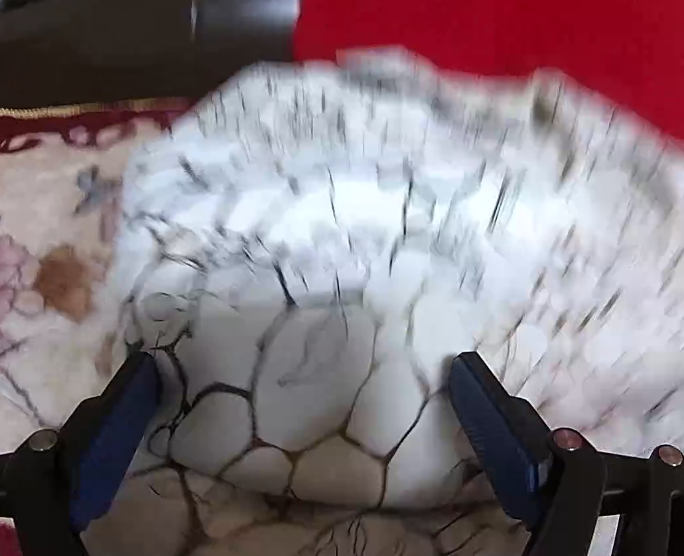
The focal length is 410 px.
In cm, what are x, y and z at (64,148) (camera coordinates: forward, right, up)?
(28.7, -24.3, 11.1)

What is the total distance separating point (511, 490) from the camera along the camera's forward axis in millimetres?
78

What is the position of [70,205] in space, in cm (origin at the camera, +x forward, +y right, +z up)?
(23.2, -18.5, 4.7)

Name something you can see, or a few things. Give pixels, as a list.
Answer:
- white crackle-print garment (369, 253)
- white patterned cloth (436, 201)

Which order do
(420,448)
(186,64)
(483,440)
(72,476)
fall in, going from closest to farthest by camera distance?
(72,476)
(483,440)
(420,448)
(186,64)

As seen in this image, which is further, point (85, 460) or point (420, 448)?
point (420, 448)

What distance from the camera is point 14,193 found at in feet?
0.782

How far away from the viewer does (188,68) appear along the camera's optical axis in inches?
14.21

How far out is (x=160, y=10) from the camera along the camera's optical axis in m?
0.342

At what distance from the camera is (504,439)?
8.5cm

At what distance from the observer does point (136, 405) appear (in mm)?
94

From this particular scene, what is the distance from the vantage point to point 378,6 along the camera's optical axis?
36.7 cm

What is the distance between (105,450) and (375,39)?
0.424m

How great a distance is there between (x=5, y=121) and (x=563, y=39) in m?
0.694

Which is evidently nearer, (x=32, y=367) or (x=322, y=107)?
(x=32, y=367)

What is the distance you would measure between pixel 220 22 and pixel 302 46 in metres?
0.093

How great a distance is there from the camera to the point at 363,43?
0.372 m

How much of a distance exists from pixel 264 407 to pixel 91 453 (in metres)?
0.059
